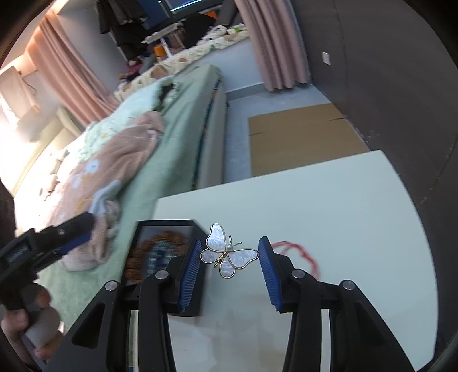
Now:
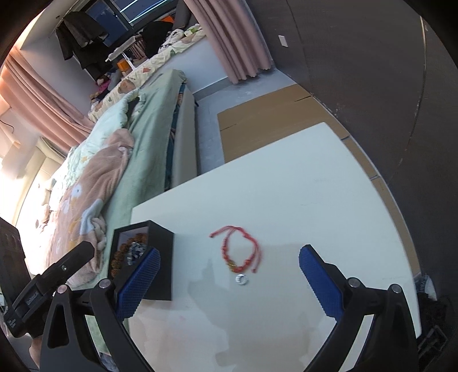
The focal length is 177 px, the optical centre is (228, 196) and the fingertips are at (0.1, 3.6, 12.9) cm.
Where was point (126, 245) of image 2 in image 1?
[150, 242]
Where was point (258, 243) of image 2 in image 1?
[317, 265]
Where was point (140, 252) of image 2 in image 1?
[167, 253]
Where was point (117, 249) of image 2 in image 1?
[138, 244]
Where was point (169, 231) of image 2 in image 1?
[206, 234]
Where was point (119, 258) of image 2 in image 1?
[139, 257]
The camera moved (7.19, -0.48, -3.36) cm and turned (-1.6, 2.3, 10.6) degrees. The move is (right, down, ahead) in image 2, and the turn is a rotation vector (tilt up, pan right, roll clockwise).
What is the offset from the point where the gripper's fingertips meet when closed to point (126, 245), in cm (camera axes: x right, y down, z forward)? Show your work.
Match in image 1: (150, 242)
Lens distortion: too large to triangulate
Depth by eye ≈ 26.6 cm
Right of the camera ≈ -18.2 cm
Down from the camera ≈ 8.7 cm
Offset = (right, down, depth) - fingertips = (-18.2, 8.7, 26.6) - (0.1, 3.6, 12.9) = (-18.3, 5.1, 13.7) cm
Between the fingers? no
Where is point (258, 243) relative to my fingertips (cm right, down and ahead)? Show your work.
Match in image 1: (317, 265)
Lens distortion: too large to triangulate
Depth by eye ≈ 22.0 cm
Right of the camera ≈ 3.8 cm
Down from the camera ≈ 6.2 cm
Offset = (right, down, depth) - fingertips = (3.8, 6.2, 22.0) - (0.1, 3.6, 12.9) = (3.7, 2.6, 9.1) cm
Between the fingers? no
